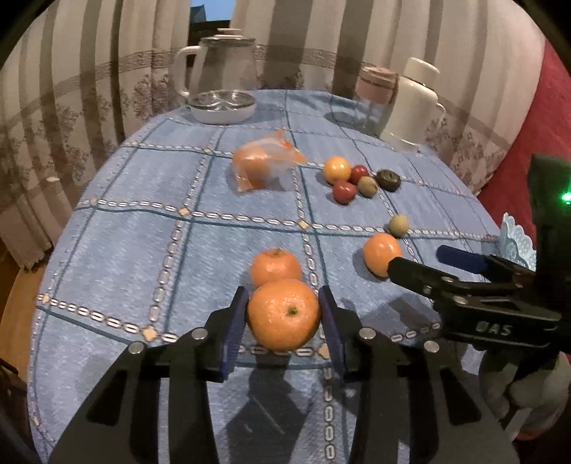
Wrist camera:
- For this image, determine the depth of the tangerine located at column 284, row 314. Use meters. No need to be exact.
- 0.10 meters
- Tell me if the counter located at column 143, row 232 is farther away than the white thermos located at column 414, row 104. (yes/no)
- no
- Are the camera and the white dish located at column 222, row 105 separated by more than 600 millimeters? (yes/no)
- no
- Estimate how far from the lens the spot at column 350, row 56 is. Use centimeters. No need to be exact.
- 47 centimeters
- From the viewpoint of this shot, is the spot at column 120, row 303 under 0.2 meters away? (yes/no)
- yes
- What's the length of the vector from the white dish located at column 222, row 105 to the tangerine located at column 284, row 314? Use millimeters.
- 446 millimeters
